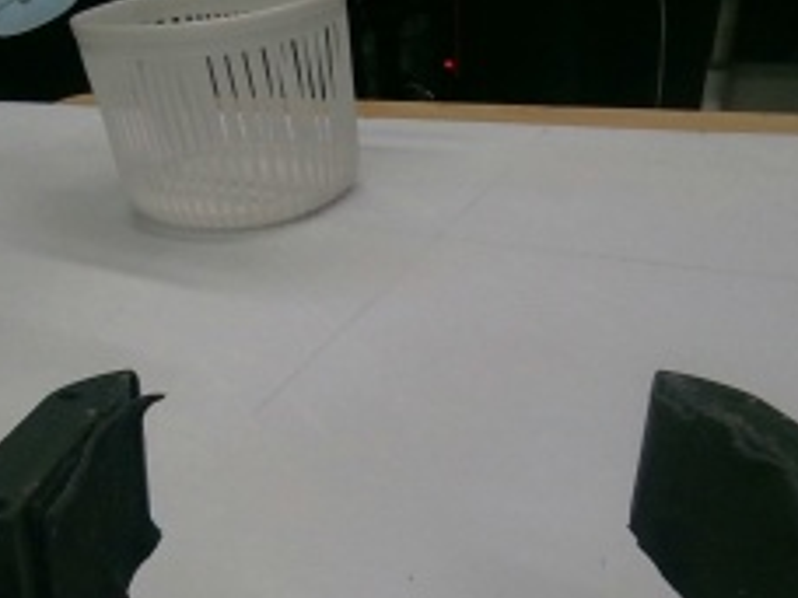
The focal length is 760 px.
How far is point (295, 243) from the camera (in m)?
0.344
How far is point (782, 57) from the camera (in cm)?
139.6
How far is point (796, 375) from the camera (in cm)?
22.2
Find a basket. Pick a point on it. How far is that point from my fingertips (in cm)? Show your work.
Where the fingertips would meet: at (391, 446), depth ≈ 11.2 cm
Basket: at (225, 99), depth ≈ 32.0 cm
Ahead = object depth - fingertip depth = 32.0 - 11.2 = 20.8 cm
Right of the fingertips ≈ -5.3 cm
Down from the fingertips ≈ -13.4 cm
Distance = √(ahead² + right² + down²) = √(20.8² + (-5.3)² + (-13.4)²) = 25.3 cm
